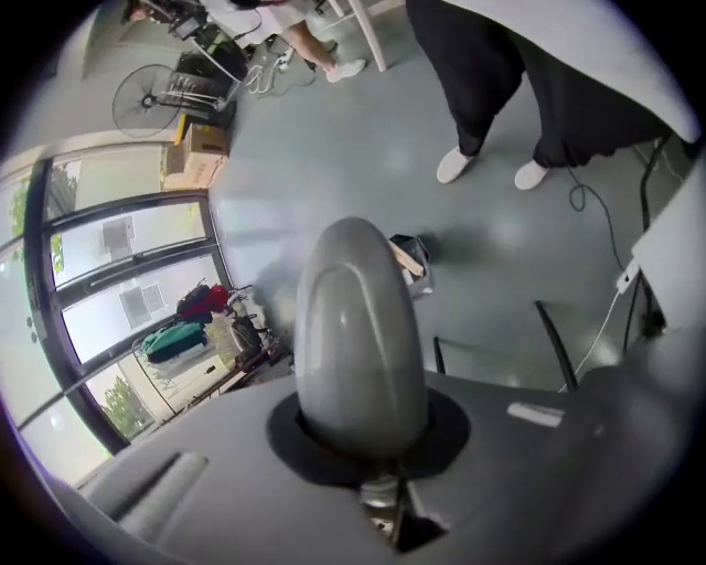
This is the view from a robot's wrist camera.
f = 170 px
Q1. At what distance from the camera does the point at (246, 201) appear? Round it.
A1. Approximately 139 centimetres.

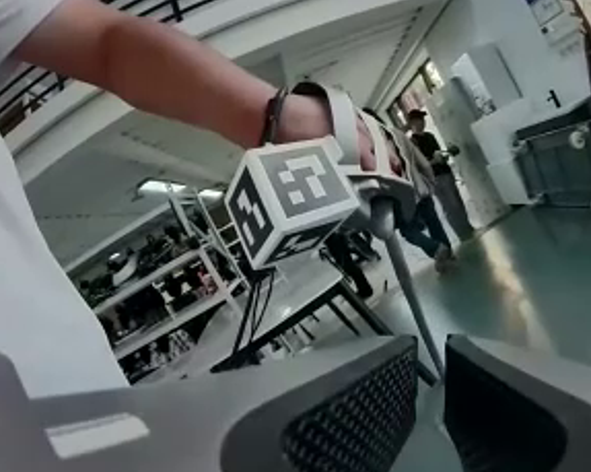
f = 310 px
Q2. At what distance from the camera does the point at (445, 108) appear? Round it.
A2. Approximately 301 centimetres.

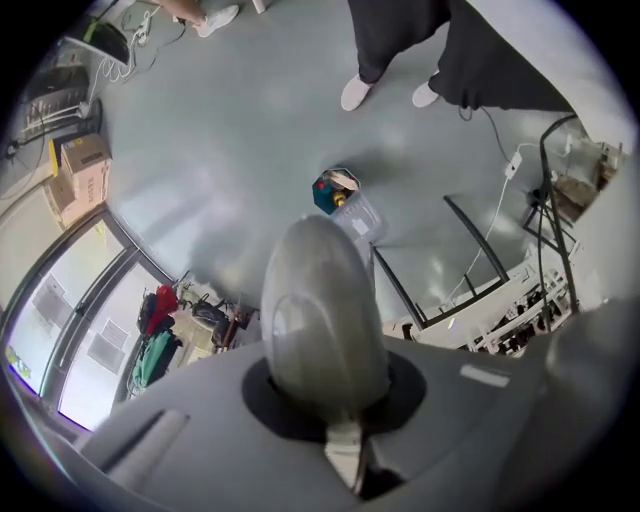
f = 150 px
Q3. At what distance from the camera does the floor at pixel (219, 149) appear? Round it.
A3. Approximately 69 centimetres.

